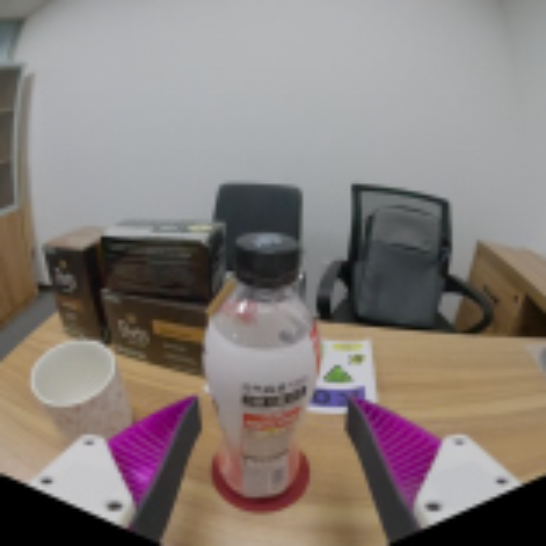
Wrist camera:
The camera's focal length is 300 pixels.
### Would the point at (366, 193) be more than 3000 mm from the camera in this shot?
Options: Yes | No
No

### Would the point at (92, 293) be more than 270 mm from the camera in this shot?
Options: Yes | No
Yes

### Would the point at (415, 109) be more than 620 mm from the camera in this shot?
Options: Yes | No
Yes

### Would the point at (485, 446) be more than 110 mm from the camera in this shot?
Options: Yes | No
Yes

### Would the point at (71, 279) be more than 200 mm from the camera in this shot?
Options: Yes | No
Yes

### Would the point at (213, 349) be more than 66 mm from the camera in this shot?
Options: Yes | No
Yes

